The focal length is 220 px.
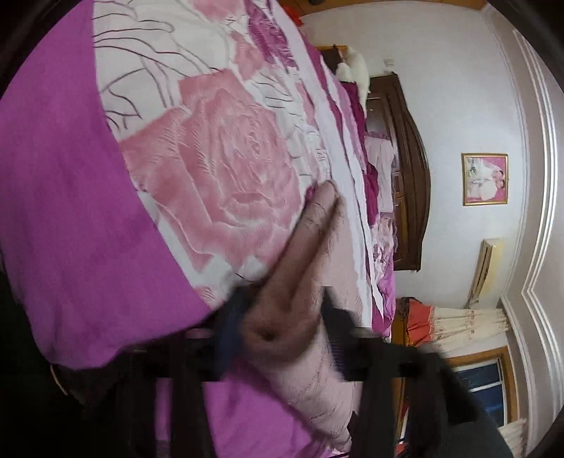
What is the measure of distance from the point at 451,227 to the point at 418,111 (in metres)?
1.398

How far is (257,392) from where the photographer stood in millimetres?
108

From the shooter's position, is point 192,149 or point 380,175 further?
point 380,175

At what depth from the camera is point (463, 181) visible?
1698 millimetres

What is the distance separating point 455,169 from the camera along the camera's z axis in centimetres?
168.0

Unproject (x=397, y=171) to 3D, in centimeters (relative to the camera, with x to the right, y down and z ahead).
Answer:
(117.5, -66.0, 189.5)

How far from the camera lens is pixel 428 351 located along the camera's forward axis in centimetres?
6.2

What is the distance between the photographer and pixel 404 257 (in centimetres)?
234.1

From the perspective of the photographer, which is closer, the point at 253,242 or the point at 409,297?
the point at 253,242

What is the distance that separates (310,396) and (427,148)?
2400 mm

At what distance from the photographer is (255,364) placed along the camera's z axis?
9.8 centimetres

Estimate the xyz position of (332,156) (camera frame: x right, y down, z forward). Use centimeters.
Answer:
(8.8, -13.8, 34.6)

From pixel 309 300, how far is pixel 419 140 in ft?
7.423

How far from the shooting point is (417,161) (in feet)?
5.813

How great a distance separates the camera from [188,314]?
8.2cm

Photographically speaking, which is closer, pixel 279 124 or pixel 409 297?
pixel 279 124

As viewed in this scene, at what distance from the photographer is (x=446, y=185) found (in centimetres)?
181.8

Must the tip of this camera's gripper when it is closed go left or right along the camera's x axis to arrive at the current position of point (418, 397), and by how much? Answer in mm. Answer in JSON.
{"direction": "right", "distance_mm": 48}

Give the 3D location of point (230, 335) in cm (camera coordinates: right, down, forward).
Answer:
(-2.1, 4.2, 8.4)

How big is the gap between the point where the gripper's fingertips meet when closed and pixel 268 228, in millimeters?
42

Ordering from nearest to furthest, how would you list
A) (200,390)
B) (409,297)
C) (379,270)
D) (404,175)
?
(200,390) → (379,270) → (404,175) → (409,297)

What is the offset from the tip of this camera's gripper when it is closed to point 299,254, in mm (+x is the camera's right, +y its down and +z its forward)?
(13, -23, 17)

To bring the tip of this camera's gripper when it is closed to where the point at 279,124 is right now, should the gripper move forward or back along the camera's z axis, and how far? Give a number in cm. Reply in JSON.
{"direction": "forward", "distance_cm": 3.6}

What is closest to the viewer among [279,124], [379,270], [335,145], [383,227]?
[279,124]

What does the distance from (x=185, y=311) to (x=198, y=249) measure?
0.091 feet

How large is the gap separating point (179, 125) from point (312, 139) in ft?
0.662

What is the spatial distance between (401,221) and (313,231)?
2.358m
